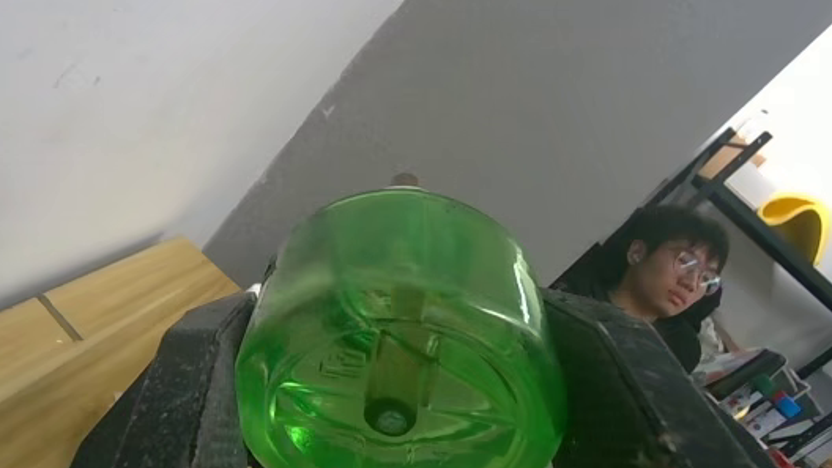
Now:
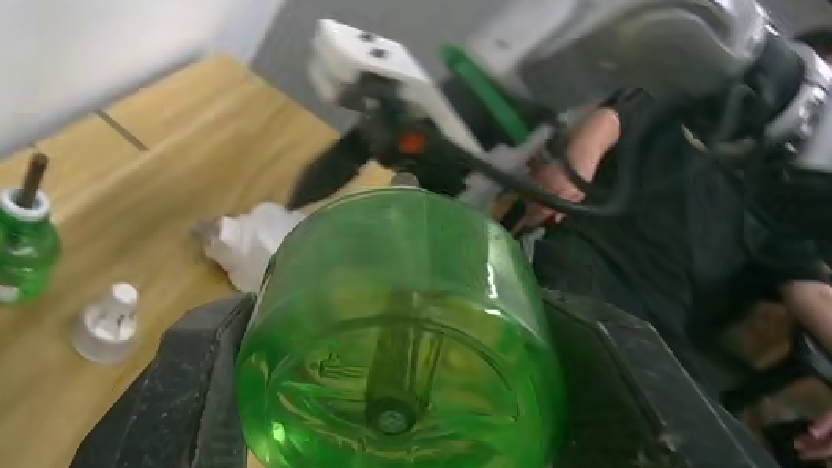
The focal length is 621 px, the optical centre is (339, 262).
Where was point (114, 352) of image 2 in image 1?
out of view
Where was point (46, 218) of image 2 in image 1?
out of view
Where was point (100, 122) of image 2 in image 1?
[38, 307]
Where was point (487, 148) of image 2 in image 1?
hidden
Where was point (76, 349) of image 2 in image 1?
out of view
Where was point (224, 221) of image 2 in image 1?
hidden
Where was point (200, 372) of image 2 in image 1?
on the gripper
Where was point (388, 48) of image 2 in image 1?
hidden
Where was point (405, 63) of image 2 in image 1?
hidden
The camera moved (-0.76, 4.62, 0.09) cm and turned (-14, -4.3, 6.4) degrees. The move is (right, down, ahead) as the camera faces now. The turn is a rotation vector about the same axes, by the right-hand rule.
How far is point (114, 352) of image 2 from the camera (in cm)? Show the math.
Same point in image 1: out of view, so can't triangulate
Estimated depth ≈ 29.3 cm
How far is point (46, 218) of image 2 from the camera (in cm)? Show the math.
Same point in image 1: out of view, so can't triangulate
Estimated depth ≈ 28.6 cm
